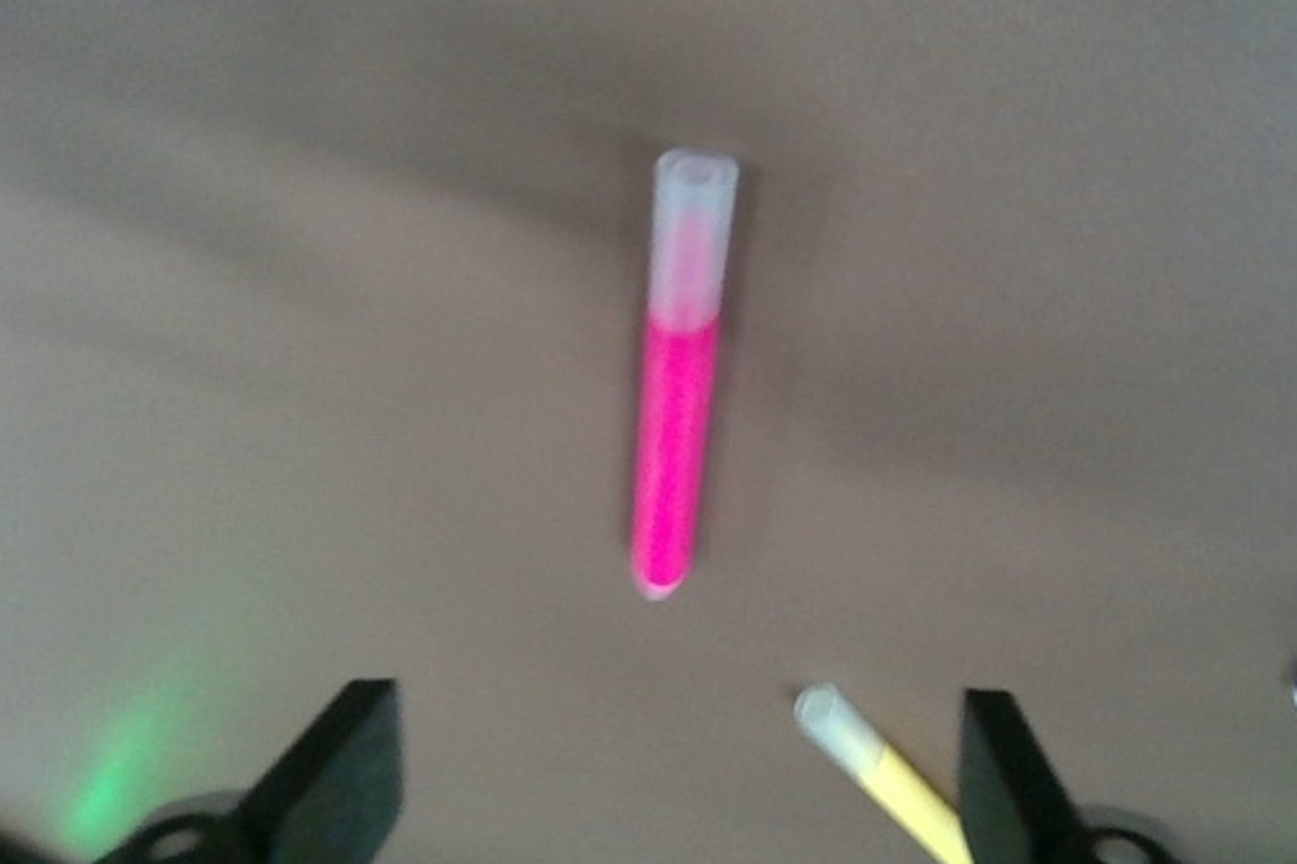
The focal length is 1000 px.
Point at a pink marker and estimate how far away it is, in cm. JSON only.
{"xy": [692, 181], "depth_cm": 19.6}
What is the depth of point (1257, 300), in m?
0.206
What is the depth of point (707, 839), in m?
0.404
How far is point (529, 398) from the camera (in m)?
0.247
